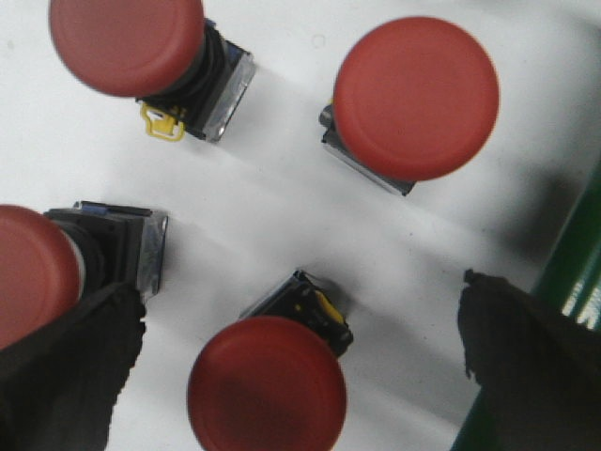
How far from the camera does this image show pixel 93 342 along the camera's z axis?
8.2cm

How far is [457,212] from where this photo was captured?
17.8 centimetres

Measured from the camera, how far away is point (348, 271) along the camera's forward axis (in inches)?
7.10

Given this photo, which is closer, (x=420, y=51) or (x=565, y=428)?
(x=565, y=428)

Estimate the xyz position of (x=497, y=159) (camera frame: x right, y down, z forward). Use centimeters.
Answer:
(7.5, -1.7, 17.7)

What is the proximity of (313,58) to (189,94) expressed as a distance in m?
0.060

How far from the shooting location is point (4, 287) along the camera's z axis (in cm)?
11.2

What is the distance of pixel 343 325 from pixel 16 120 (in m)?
0.153

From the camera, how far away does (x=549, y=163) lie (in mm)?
175

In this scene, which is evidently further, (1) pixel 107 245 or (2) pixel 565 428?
(1) pixel 107 245

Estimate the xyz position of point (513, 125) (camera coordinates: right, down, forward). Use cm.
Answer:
(8.0, -3.0, 17.6)

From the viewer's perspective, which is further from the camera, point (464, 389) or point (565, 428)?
point (464, 389)

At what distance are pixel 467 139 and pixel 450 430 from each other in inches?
4.96

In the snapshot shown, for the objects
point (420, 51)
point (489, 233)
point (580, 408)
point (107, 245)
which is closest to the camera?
point (580, 408)

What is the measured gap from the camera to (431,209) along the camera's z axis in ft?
0.585

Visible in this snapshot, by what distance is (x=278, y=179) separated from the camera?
18.2 centimetres

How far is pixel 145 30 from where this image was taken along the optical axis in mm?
110

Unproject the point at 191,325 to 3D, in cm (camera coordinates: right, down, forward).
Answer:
(-4.4, 4.8, 18.4)

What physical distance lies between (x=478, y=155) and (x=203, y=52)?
0.356 feet

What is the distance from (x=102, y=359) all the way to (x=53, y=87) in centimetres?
14.2

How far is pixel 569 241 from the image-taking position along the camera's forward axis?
4.60 inches

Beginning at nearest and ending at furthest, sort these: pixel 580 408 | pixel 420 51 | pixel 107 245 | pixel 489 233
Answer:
pixel 580 408
pixel 420 51
pixel 107 245
pixel 489 233
